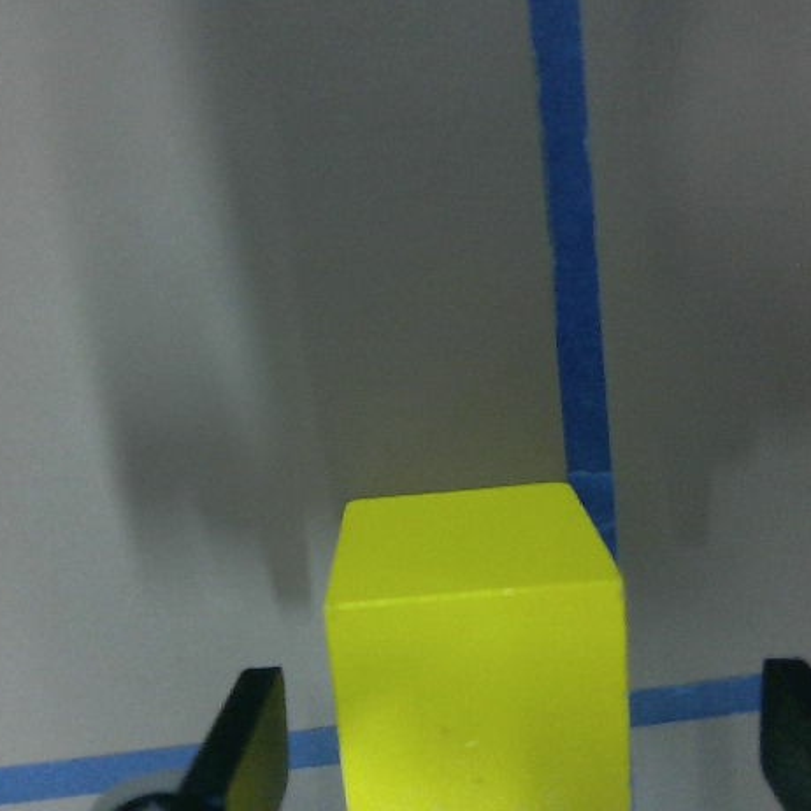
Is the block at [476, 627] less than 0.9 inches from the gripper's fingertips? True or false?
false
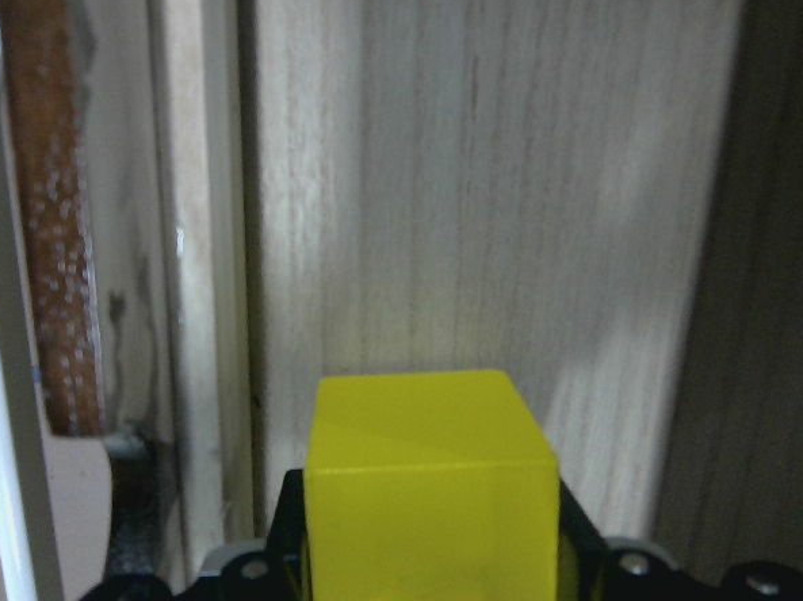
Is the block less than 0.8 inches from the gripper's fingertips? True or false?
false
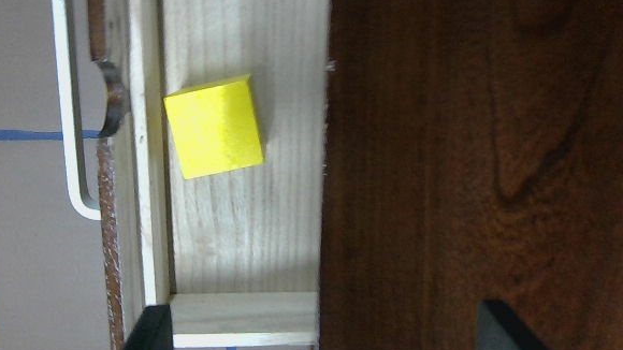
Is the block less than 9 inches from the gripper's fingertips? True or false?
true
